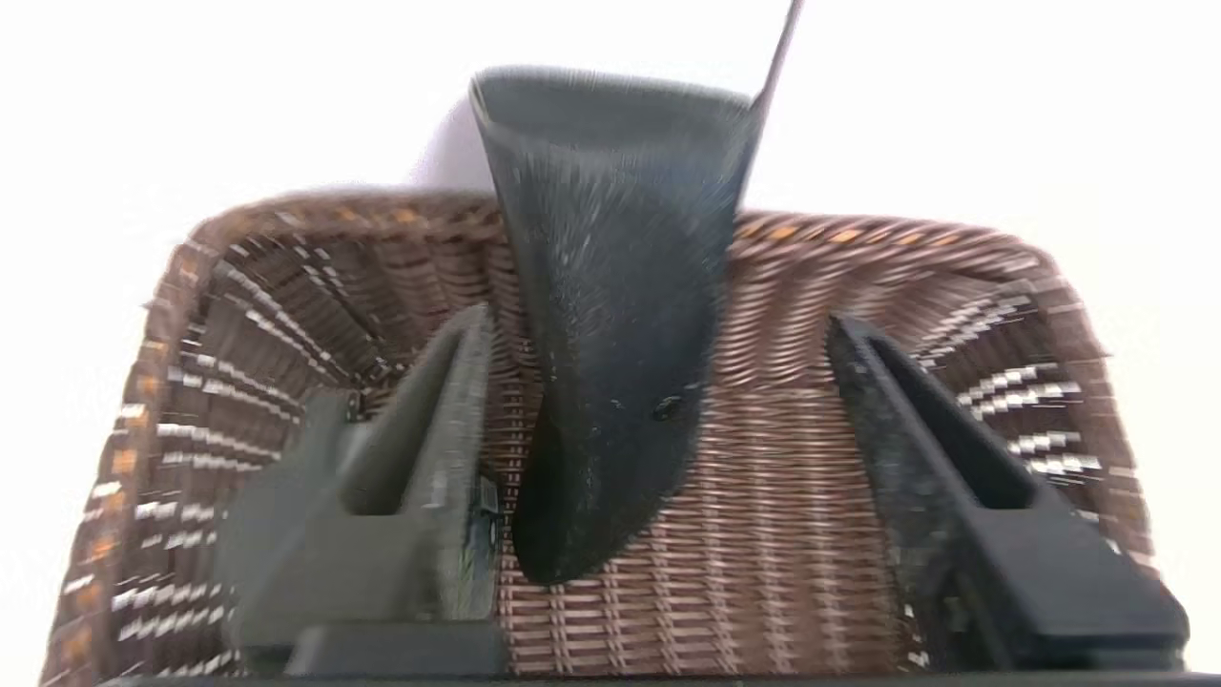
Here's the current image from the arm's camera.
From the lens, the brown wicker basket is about 26.4 cm away.
